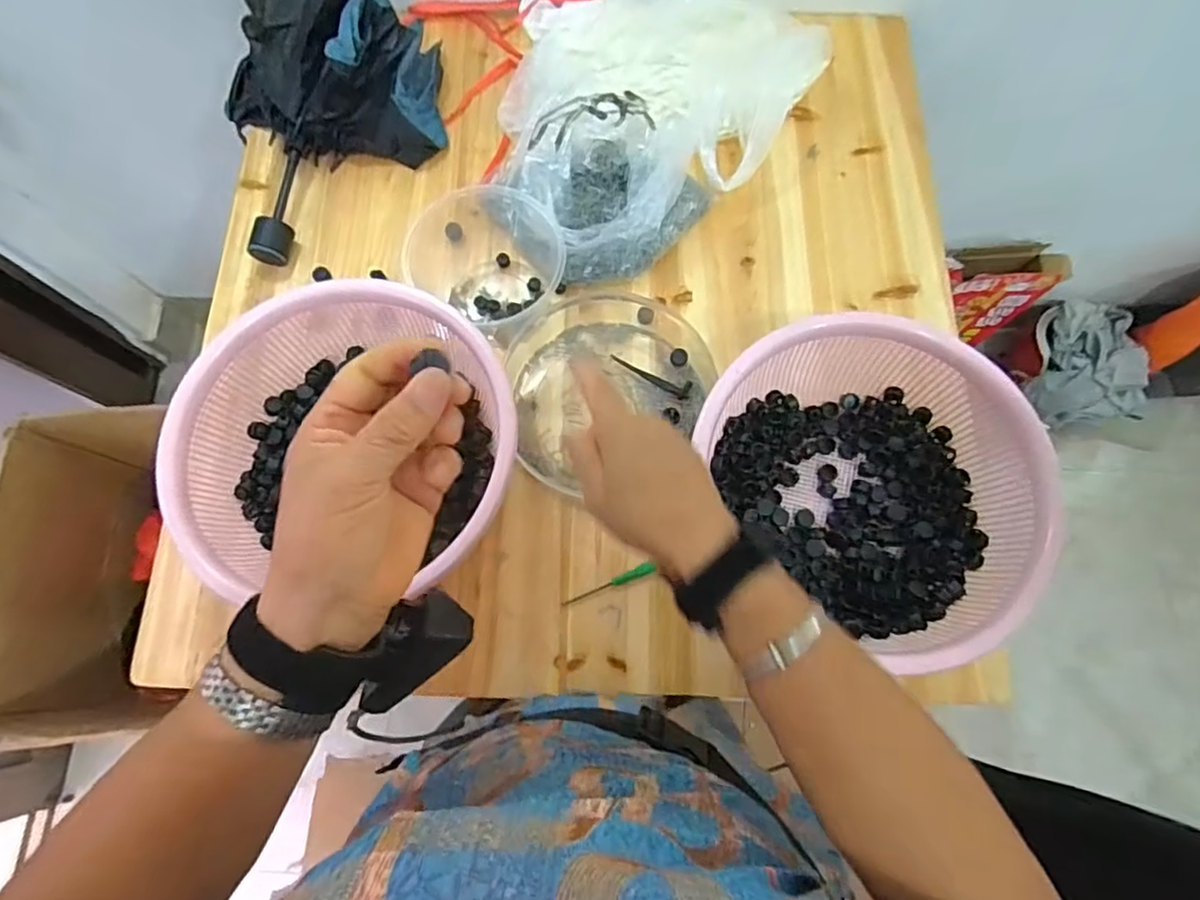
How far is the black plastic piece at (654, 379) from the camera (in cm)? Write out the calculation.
Opposite edges: (610, 358), (692, 386)
Actual size ≈ 8.5 cm
Size in pixels = √((692 - 610)² + (386 - 358)²) = 87 px
Focal length ≈ 620 px
Distance from the camera = focal length · actual size / size in pixels = 620 · 8.5 / 87 = 60.6 cm
